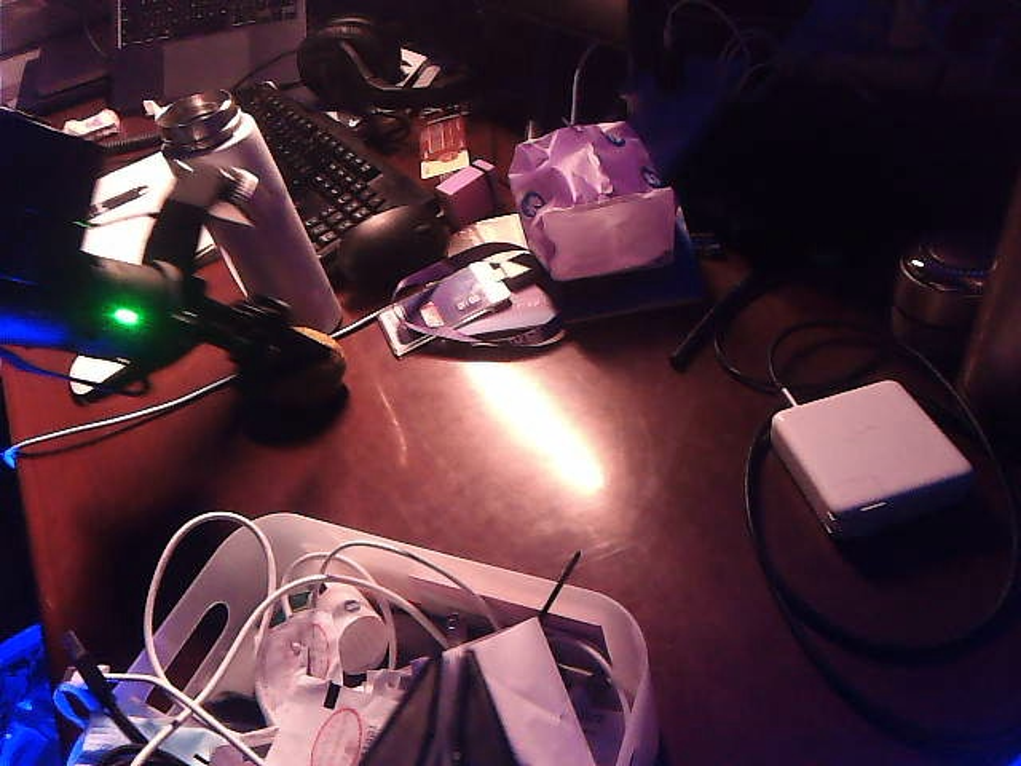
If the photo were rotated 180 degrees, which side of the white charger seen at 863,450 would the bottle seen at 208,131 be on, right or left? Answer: right
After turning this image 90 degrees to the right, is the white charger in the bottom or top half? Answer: bottom
